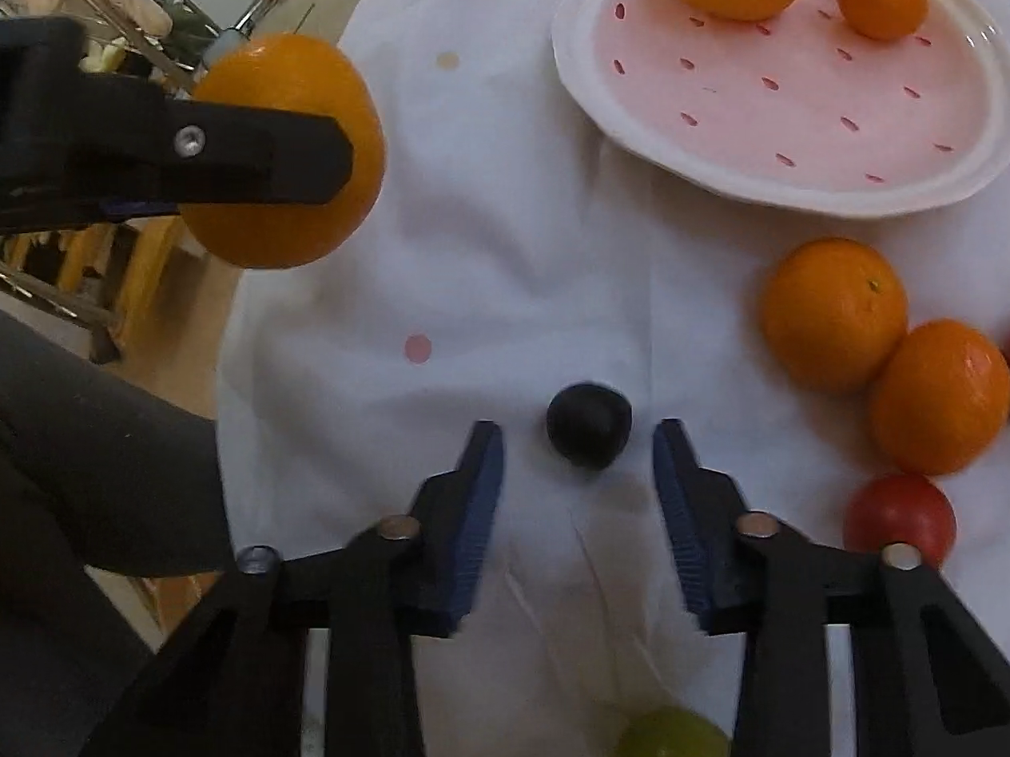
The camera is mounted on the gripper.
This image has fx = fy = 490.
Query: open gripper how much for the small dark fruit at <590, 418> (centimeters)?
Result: 2.3
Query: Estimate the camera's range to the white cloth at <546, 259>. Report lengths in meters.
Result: 0.163
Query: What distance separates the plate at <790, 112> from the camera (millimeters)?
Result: 167
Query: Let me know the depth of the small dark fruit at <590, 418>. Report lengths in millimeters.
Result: 127
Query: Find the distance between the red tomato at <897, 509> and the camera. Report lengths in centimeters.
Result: 9.3
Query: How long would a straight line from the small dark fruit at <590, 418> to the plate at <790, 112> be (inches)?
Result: 5.4
